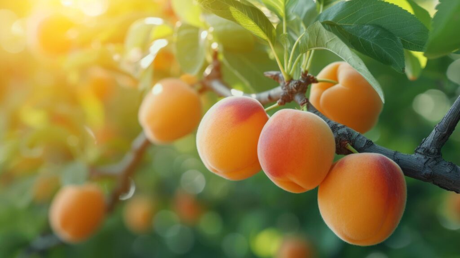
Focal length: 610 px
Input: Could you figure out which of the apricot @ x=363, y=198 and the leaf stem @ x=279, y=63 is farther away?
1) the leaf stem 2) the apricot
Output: 1
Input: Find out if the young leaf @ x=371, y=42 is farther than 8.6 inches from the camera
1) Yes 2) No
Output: 1
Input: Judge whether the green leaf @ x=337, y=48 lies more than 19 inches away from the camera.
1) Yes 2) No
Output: 2
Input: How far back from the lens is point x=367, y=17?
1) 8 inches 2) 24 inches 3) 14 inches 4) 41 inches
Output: 3
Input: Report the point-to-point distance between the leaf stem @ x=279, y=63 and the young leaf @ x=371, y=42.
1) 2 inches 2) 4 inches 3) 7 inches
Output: 1
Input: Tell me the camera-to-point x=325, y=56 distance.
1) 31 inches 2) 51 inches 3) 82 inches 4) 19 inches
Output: 4
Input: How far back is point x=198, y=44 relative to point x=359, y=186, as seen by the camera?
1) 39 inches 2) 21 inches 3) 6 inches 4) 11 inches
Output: 3
